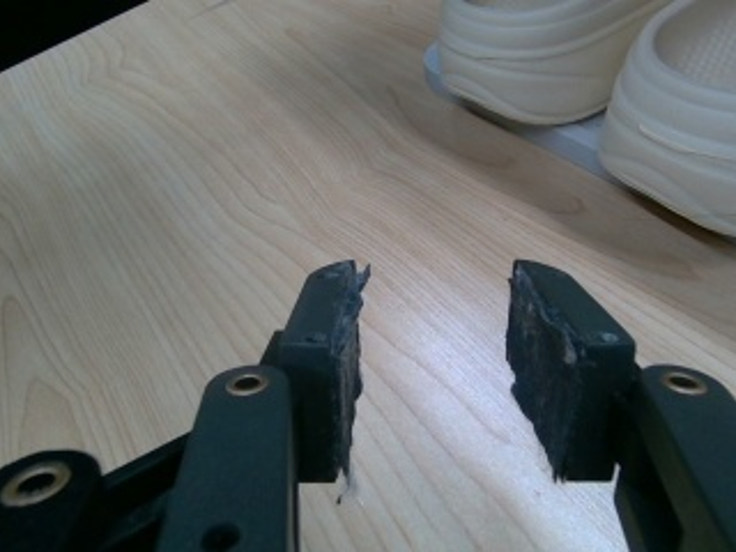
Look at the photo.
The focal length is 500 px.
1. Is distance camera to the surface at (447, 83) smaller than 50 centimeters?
Yes.
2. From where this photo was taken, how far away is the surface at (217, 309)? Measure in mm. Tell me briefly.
The surface at (217, 309) is at a depth of 218 millimeters.
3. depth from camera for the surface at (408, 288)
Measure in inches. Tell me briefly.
The surface at (408, 288) is at a depth of 8.0 inches.
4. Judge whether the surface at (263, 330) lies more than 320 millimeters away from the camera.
No.
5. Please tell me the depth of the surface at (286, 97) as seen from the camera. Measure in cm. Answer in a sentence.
The camera is separated from the surface at (286, 97) by 30.4 centimeters.
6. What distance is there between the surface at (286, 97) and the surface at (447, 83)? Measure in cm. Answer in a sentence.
The vector from the surface at (286, 97) to the surface at (447, 83) has a length of 11.3 centimeters.
